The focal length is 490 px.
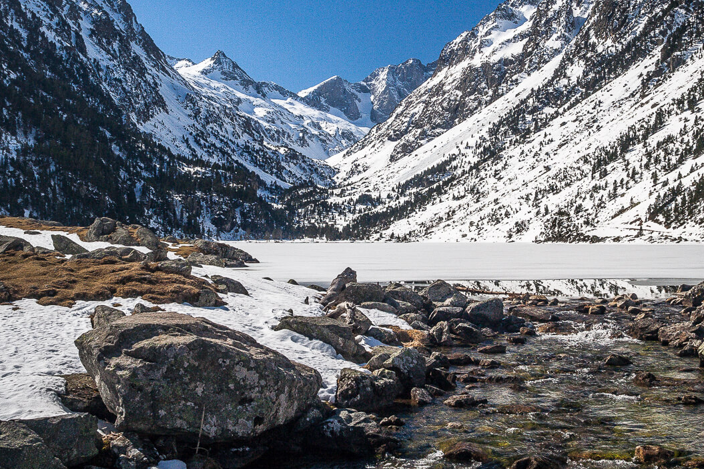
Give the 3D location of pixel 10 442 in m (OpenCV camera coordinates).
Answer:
(-6.84, 4.16, 10.79)

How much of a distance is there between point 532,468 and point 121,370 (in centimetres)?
1047

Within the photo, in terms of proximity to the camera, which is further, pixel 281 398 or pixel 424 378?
pixel 424 378

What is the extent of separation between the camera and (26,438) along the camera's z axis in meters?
11.0

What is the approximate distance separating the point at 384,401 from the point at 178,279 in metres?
15.4

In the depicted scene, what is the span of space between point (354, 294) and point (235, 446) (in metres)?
20.5

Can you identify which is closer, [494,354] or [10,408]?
[10,408]

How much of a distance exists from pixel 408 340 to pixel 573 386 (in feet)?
31.7

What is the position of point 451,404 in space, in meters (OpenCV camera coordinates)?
(3.60, 6.00, 17.47)

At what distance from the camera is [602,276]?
2151 inches

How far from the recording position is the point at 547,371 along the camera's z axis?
70.4 feet

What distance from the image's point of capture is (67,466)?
11.5 m

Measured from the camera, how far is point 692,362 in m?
21.2

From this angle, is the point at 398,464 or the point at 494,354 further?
the point at 494,354

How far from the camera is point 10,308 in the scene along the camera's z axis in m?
20.5

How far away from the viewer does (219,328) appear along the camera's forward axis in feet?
54.9

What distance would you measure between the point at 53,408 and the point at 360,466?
7.91 m

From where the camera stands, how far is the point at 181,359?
1275 cm

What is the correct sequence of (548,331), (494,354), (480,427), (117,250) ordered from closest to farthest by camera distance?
(480,427) < (494,354) < (548,331) < (117,250)

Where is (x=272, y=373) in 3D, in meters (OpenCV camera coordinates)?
(-2.09, 3.75, 13.76)

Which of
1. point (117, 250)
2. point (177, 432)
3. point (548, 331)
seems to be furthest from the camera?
point (117, 250)

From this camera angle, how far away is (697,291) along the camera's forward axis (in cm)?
3445

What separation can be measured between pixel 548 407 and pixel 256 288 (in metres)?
20.6
